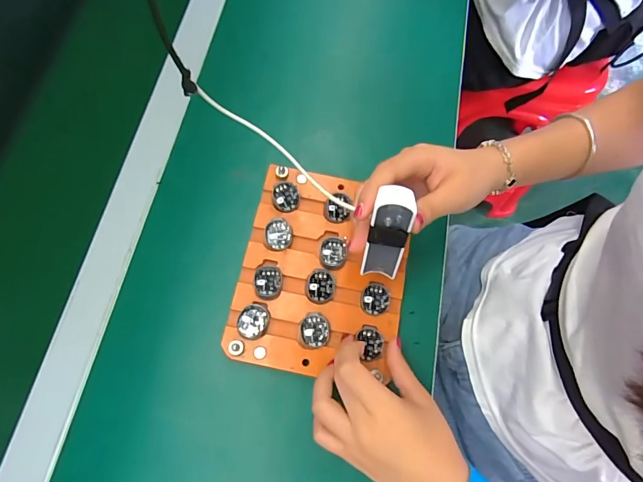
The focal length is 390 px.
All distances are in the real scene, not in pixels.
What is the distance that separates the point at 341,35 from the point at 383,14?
67 mm

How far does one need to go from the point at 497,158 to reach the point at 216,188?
273mm

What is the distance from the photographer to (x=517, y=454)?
1.220 ft

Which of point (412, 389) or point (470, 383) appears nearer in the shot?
point (412, 389)

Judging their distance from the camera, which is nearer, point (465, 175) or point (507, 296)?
point (465, 175)

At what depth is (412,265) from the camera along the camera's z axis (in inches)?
14.72

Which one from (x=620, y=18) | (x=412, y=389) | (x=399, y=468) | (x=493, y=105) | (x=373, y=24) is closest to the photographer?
(x=399, y=468)

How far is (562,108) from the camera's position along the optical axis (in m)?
0.805

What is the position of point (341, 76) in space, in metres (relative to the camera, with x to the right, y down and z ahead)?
(0.032, -0.271, 0.640)

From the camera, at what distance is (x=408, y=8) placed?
53.4 centimetres

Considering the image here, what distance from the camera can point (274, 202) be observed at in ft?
1.229

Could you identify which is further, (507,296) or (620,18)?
(620,18)

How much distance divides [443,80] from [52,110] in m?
1.020

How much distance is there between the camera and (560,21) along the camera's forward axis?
2.013ft

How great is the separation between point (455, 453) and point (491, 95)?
750 millimetres

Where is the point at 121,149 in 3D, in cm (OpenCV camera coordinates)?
(-60.6, -27.9, 117.5)

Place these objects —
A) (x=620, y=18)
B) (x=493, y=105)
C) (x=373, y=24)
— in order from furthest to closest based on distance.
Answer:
1. (x=493, y=105)
2. (x=620, y=18)
3. (x=373, y=24)

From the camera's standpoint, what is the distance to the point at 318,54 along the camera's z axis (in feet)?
1.994

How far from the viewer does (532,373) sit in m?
0.336

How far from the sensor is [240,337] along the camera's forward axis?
1.095 feet

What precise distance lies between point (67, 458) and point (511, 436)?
0.389m

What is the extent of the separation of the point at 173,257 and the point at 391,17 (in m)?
0.444

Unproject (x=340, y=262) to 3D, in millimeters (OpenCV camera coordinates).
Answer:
(17, 20, 352)
